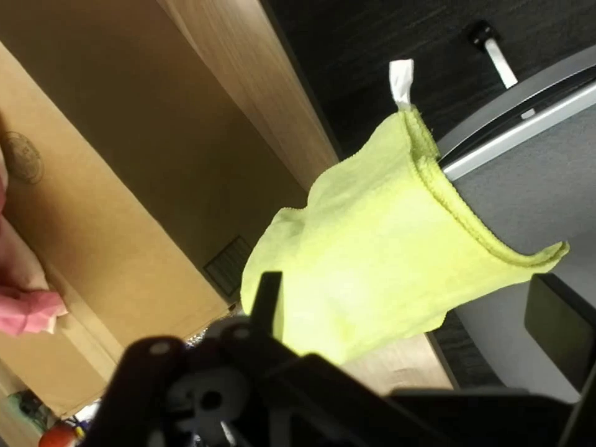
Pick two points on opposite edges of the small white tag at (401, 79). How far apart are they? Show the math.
Physical size ≈ 3.5 cm
Endpoints: (401, 59), (401, 110)
Apparent size = 110 - 59 = 51 px
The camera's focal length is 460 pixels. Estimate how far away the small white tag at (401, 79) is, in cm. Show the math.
Depth = focal length * physical size / apparent size = 460 * 3.5 / 51 = 31.6 cm
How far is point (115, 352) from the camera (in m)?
0.50
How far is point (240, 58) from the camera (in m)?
0.60
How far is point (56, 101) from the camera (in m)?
0.39
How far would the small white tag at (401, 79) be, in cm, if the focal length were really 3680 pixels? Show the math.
Depth = focal length * physical size / apparent size = 3680 * 3.5 / 51 = 252.5 cm
